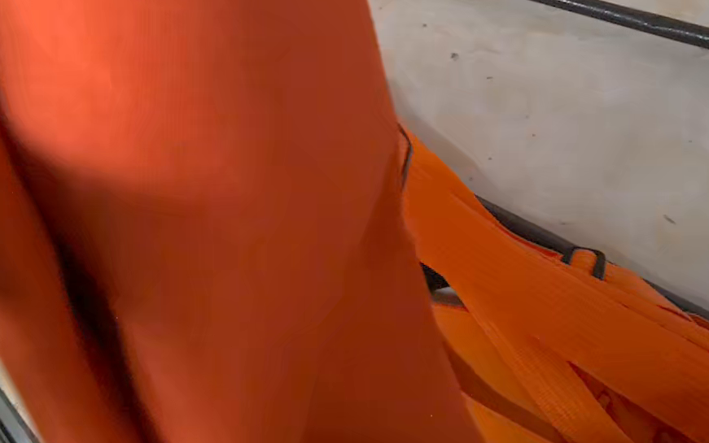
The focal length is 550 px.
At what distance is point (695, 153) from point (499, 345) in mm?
198

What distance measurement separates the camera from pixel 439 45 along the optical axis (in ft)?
1.603

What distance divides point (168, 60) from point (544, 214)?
1.262ft

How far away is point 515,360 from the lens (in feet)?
1.074

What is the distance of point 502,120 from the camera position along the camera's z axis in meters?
0.451

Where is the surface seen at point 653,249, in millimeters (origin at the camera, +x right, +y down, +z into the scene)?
(177, 12, 399)

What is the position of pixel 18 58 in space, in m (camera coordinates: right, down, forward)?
(-0.038, -0.017, 0.055)

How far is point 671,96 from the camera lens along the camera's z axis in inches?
17.35

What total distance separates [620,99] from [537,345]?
0.208 m

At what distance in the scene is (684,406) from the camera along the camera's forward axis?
1.021ft

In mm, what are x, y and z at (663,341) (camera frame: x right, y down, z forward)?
(140, 50, 313)

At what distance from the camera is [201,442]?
0.068 meters

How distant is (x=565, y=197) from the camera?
0.420m

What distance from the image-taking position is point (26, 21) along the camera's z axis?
2.10 inches

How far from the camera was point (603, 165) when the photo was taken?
0.426 m
